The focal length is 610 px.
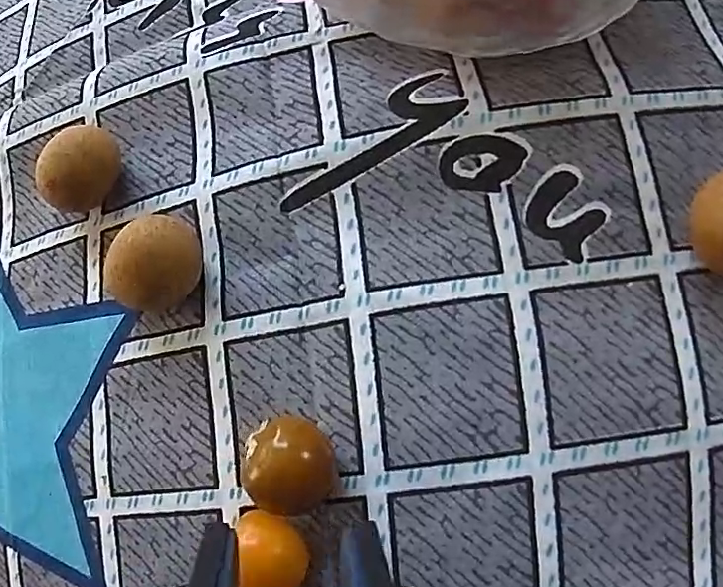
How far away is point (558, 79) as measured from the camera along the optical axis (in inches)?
6.11

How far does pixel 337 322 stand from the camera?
153 millimetres

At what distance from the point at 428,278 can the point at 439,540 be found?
0.06 metres

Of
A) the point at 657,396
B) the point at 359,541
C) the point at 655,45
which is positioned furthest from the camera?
the point at 655,45

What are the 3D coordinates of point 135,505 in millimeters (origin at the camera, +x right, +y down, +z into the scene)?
(-62, 58, 153)

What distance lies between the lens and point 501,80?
0.519 ft

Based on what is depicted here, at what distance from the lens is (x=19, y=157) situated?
0.621 ft

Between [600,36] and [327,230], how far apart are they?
9.9cm

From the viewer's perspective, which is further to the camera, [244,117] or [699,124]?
[244,117]

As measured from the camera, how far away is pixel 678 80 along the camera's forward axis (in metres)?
0.15

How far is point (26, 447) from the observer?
16.5 cm

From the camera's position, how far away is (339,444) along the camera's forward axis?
146 mm

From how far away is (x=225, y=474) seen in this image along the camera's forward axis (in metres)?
0.15

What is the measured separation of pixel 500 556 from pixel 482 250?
74 millimetres

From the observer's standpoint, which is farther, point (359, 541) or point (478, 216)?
point (478, 216)

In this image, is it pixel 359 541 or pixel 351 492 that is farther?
pixel 351 492

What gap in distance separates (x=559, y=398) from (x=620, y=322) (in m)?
0.02

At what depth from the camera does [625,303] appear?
14.0 cm

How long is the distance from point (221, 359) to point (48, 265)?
0.239 ft

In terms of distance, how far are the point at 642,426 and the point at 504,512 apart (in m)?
0.04

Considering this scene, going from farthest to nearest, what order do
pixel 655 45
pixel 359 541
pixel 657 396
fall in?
pixel 655 45, pixel 657 396, pixel 359 541

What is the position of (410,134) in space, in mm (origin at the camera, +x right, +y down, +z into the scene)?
(13, -42, 160)

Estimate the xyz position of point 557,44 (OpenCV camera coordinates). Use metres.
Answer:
(0.052, -0.066, 0.146)
